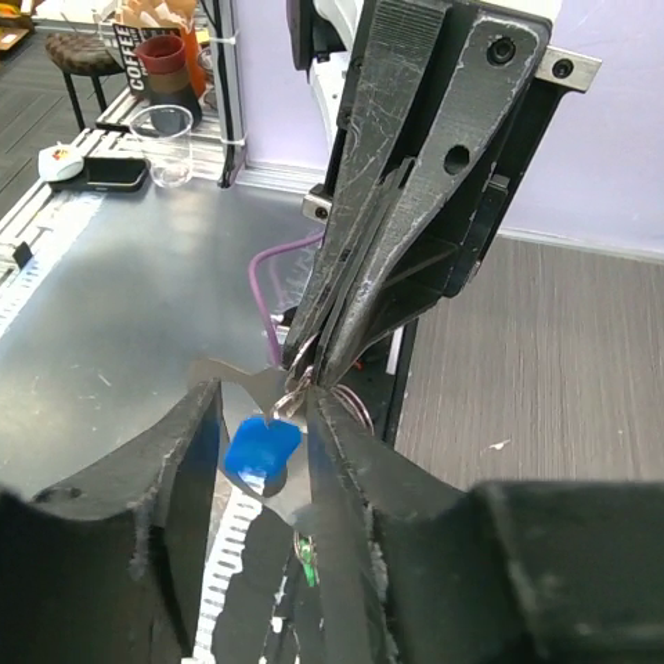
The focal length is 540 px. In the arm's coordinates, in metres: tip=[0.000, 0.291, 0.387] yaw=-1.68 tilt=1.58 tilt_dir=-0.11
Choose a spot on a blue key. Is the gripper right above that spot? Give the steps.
Blue key: at (262, 446)
Spot straight below the gripper: (264, 436)
Offset right in the picture ≈ -0.001 m
Offset up in the picture ≈ -0.003 m
Picture right, in the arm's axes = (cos(yaw), sin(yaw)) = (cos(-1.68), sin(-1.68)) = (-0.109, -0.994)
Picture up, in the arm's axes = (-sin(yaw), cos(yaw)) = (0.994, -0.109)
Move = offset right × picture right + offset up × picture up = -0.001 × (-0.109, -0.994) + (-0.003) × (0.994, -0.109) = (-0.003, 0.001) m
Goal = tip + move = (0.000, 0.291) + (-0.003, 0.001) = (-0.003, 0.292) m
Length of the move = √((-0.003)² + 0.001²) = 0.003 m
Lined up (within 0.02 m)? 0.003 < 0.02, so yes
